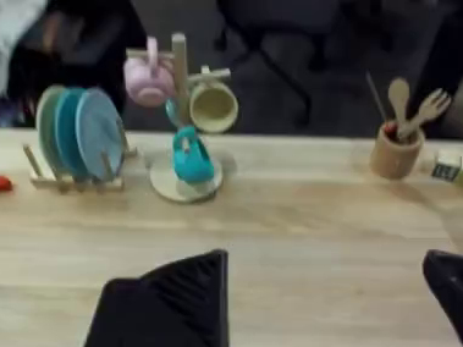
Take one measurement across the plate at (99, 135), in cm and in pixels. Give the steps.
Actual span ≈ 11.6 cm
Opposite edges: (94, 89), (104, 180)
Span in pixels = √((104 - 94)² + (180 - 89)²) = 92 px
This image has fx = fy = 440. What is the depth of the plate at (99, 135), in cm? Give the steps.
Distance from the camera = focal length · actual span / span in pixels = 440 · 11.6 / 92 = 55.5 cm
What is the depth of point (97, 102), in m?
0.573
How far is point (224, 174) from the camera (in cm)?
62.8
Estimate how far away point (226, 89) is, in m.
0.511
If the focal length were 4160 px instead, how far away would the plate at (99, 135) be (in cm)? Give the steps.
Distance from the camera = focal length · actual span / span in pixels = 4160 · 11.6 / 92 = 524.5 cm
